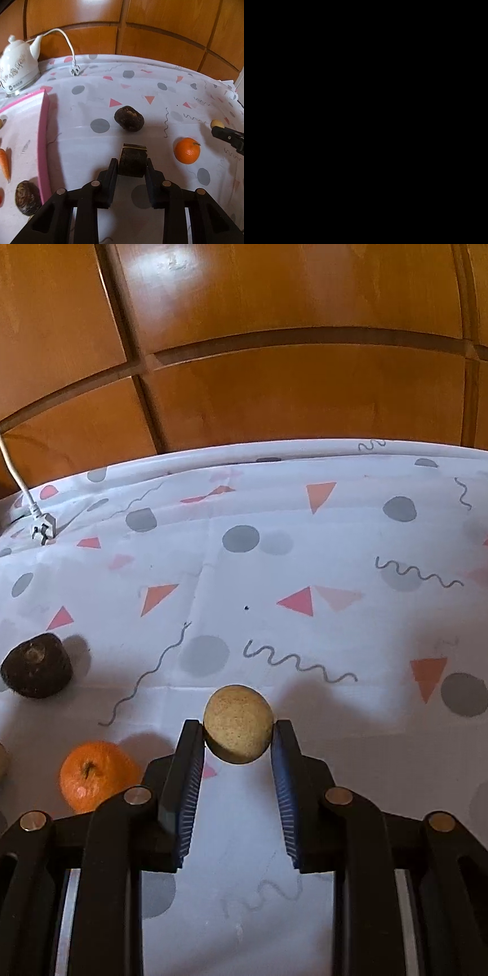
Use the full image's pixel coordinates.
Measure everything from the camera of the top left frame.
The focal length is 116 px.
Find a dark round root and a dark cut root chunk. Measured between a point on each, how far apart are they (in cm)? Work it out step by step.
Dark round root: at (129, 118), depth ≈ 16.4 cm
Dark cut root chunk: at (132, 162), depth ≈ 10.5 cm
Offset across the image ≈ 4.7 cm
Depth offset = 16.4 - 10.5 = 5.9 cm
Straight-line distance = √(offset across the image² + depth offset²) = √(4.7² + 5.9²) = 7.5 cm
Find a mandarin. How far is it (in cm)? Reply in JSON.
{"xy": [187, 150], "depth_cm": 14.1}
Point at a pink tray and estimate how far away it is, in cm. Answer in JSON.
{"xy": [43, 131], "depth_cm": 13.6}
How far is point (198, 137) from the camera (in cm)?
20.0
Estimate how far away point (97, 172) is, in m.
0.130
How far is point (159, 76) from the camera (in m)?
0.305
